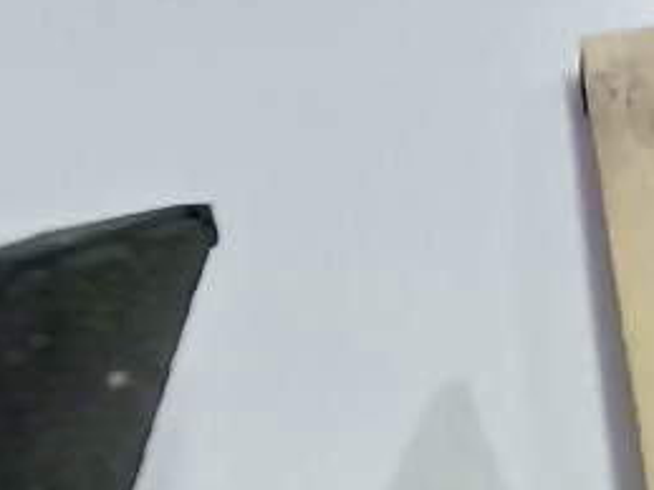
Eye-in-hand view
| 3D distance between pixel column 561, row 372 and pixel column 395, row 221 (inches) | 2.1 |
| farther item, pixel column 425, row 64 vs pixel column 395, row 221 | pixel column 425, row 64 |
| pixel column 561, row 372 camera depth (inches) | 5.6 |
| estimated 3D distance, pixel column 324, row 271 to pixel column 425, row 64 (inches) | 2.8 |
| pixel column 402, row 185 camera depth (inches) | 7.2 |
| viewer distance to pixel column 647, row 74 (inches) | 6.4 |
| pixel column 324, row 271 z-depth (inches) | 6.8 |
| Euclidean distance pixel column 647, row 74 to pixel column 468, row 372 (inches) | 3.1 |
